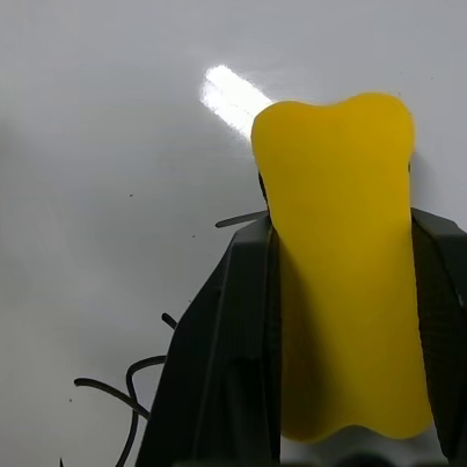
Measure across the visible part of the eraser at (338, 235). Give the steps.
Physical size ~ 6.4 cm
Edges: (330, 105), (352, 425)
Size in the image = sqrt((352 - 330)**2 + (425 - 105)**2) = 321 px
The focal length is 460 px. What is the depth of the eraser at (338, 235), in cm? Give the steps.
Distance from the camera = focal length * physical size / size in the image = 460 * 6.4 / 321 = 9.2 cm
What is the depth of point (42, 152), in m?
0.136
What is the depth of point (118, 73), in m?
0.138
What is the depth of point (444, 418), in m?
0.072
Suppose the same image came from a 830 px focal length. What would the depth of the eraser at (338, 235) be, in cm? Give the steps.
Distance from the camera = focal length * physical size / size in the image = 830 * 6.4 / 321 = 16.5 cm
